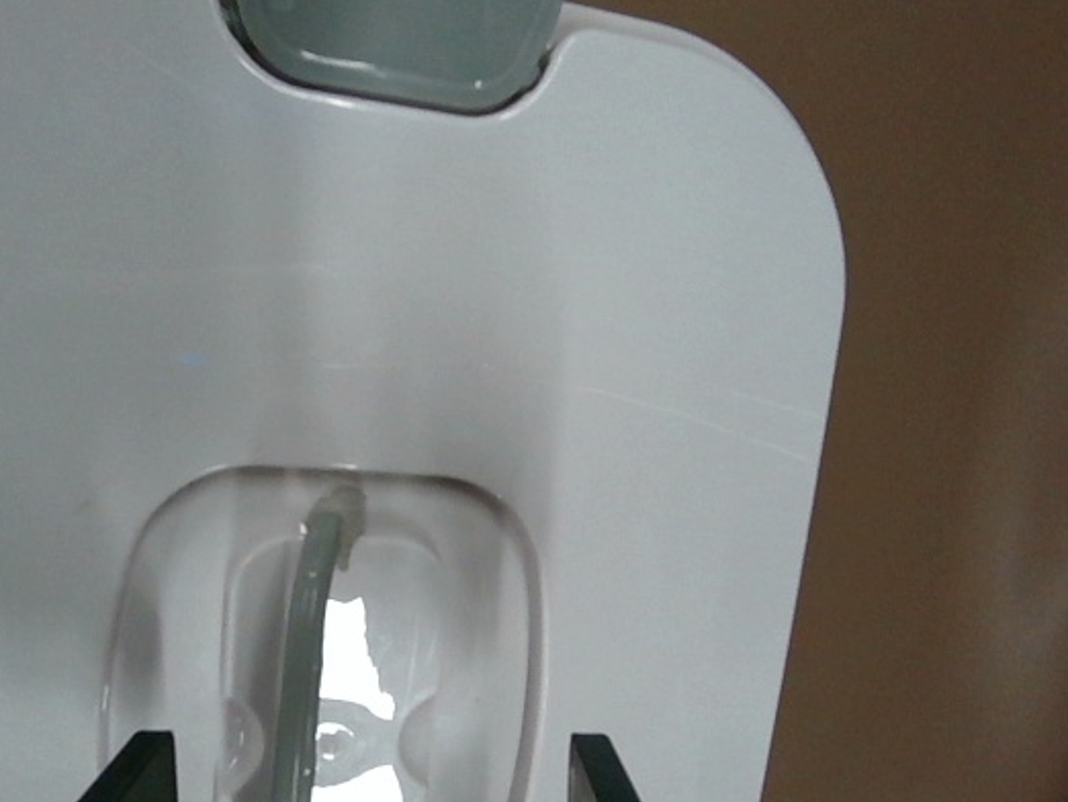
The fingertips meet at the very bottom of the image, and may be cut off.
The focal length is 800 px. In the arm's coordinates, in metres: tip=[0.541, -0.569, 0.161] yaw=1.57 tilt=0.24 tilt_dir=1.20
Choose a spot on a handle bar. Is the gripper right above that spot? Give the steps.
Handle bar: at (309, 684)
Spot straight below the gripper: (344, 699)
Gap right in the picture ≈ -0.009 m
Gap up in the picture ≈ 0.007 m
Picture right, in the arm's axes = (cos(yaw), sin(yaw)) = (cos(1.57), sin(1.57)) = (0.001, 1.000)
Picture up, in the arm's axes = (-sin(yaw), cos(yaw)) = (-1.000, 0.001)
Move = gap right × picture right + gap up × picture up = -0.009 × (0.001, 1.000) + 0.007 × (-1.000, 0.001) = (-0.007, -0.009) m
New position = tip + move = (0.541, -0.569) + (-0.007, -0.009) = (0.534, -0.578) m
Length of the move = √((-0.007)² + (-0.009)²) = 0.011 m
Lined up (within 0.02 m)? 0.011 < 0.02, so yes
